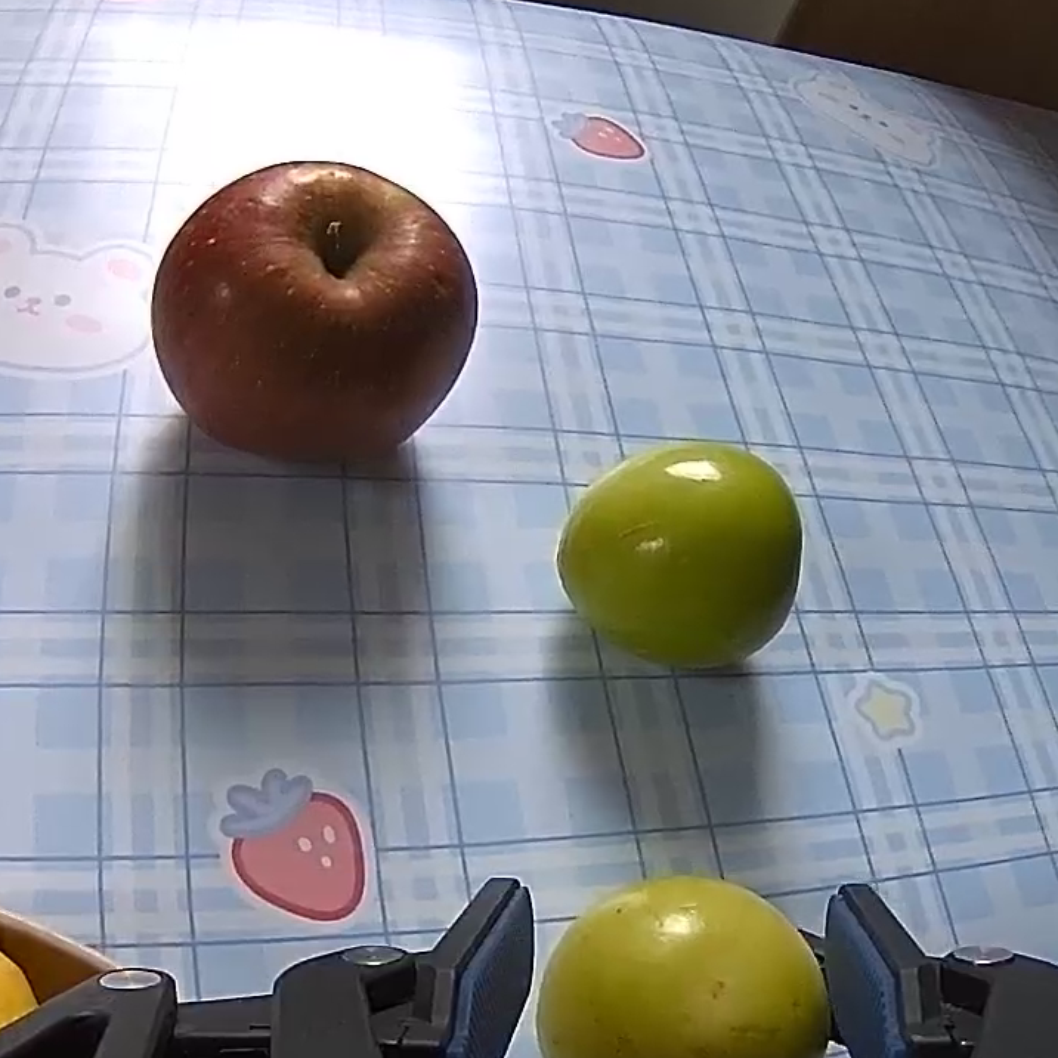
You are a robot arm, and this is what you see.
Question: Image question: is the green fruit located at (683, 547) up or down from the red apple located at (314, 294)?
Answer: down

Question: Which side of the image would the red apple move toward on its way to the green fruit located at (683, 547), the left or the right?
Answer: right

Question: Is the green fruit located at (683, 547) narrow enough to fit in the gripper, which opens to 10 centimeters? (Y/N)
Answer: Y

